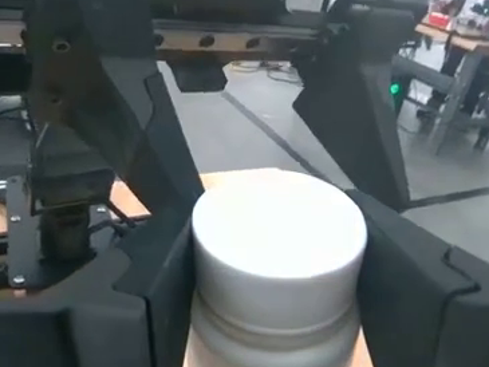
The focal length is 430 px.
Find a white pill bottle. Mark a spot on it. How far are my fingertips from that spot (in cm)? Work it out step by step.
Where the fingertips would meet: pixel (265, 218), depth ≈ 10.9 cm
White pill bottle: pixel (280, 233), depth ≈ 9.1 cm
Ahead = object depth - fingertip depth = 9.1 - 10.9 = -1.8 cm
Right of the fingertips ≈ 0.1 cm
Down from the fingertips ≈ 0.0 cm
Straight-line distance = √(ahead² + right² + down²) = √((-1.8)² + 0.1² + 0.0²) = 1.8 cm
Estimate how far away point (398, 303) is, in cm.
7.3
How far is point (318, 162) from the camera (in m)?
2.73
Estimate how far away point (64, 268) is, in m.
0.48
